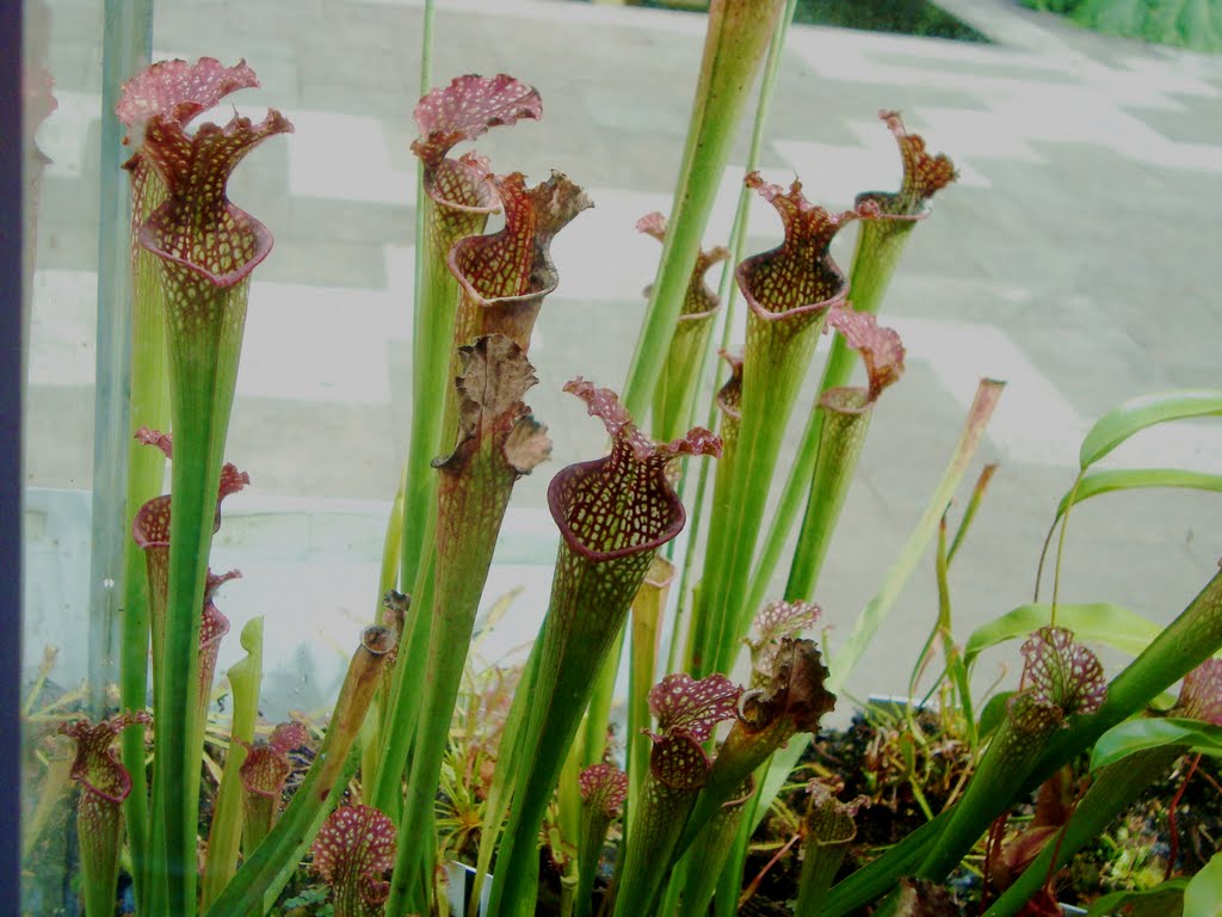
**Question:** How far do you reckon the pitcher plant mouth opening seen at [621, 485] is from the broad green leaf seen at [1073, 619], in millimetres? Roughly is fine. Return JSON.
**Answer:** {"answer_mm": 337}

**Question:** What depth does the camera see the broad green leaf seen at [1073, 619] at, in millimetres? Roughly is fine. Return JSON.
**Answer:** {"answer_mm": 795}

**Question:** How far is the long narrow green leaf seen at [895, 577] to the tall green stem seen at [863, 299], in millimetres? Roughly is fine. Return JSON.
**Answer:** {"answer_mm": 133}

